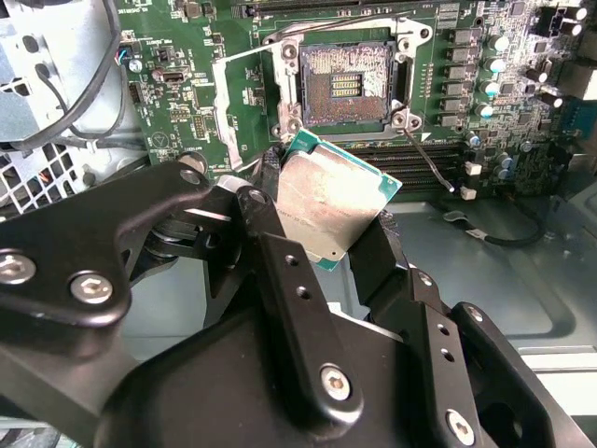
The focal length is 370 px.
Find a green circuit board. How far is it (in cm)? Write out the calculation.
Location: (177, 37)
Edges: (132, 98), (537, 98)
Size in the image = 537 - 132 = 405 px
Physical size ≈ 26.9 cm
Distance = focal length × physical size / size in the image = 370 × 26.9 / 405 = 24.6 cm
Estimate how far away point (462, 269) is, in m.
0.228
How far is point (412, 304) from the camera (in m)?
0.102
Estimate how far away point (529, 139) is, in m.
0.259
